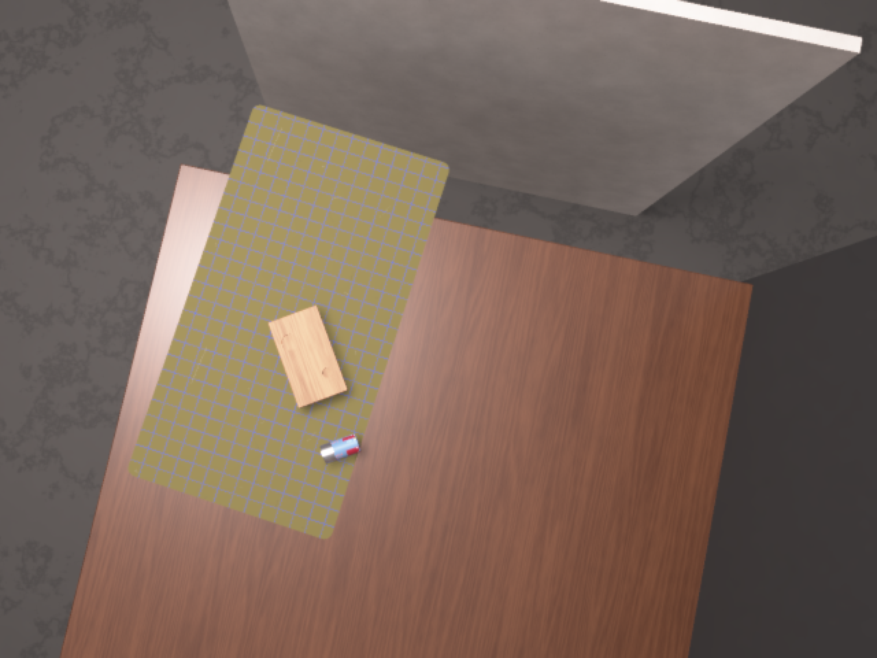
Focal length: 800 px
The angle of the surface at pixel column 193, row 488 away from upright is 89°.
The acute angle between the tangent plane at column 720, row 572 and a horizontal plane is 90°.
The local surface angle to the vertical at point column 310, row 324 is 90°.
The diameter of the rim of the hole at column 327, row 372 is 1.3cm.
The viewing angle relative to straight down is 7°.
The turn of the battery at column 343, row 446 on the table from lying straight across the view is 20°.
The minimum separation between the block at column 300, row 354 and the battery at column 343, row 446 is 5.7cm.
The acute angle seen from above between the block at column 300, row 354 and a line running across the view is 69°.
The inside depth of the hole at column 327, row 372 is 0.6cm.
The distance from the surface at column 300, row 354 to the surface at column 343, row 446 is 13.6cm.
